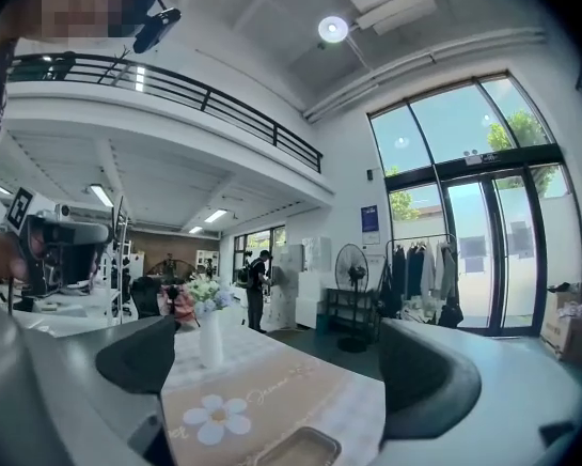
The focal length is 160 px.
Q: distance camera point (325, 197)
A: roughly 344 centimetres
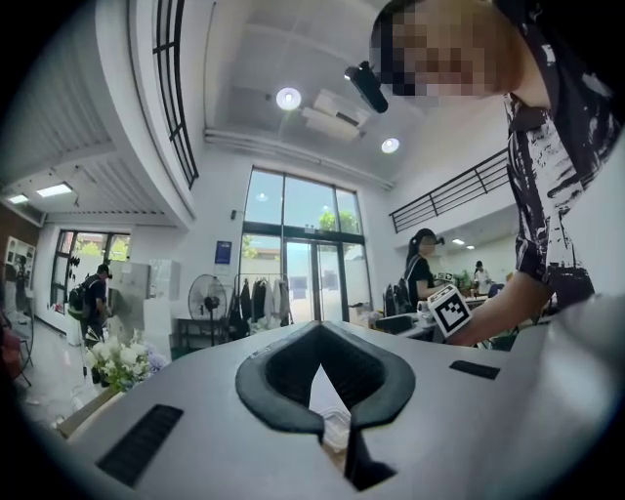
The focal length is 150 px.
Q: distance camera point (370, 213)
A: roughly 507 centimetres
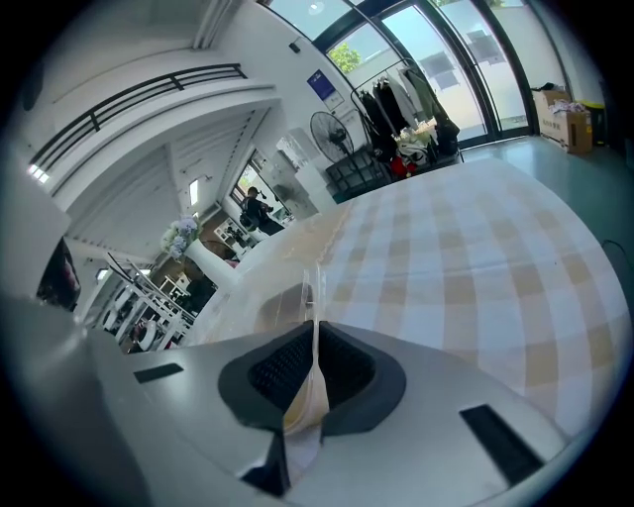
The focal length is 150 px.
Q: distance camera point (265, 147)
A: roughly 320 centimetres
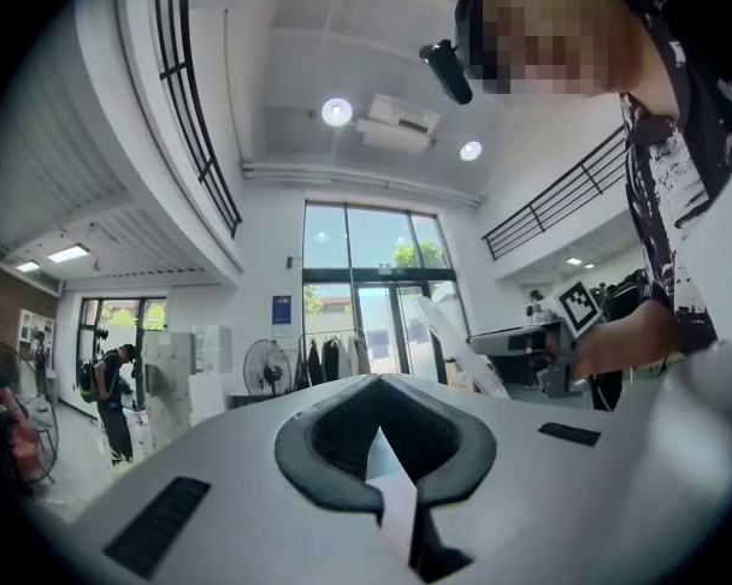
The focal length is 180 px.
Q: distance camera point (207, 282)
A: roughly 269 centimetres
